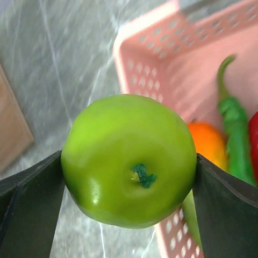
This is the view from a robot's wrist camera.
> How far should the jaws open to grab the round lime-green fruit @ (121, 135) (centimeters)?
6.8 cm
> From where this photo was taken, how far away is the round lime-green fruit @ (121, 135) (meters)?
0.106 m
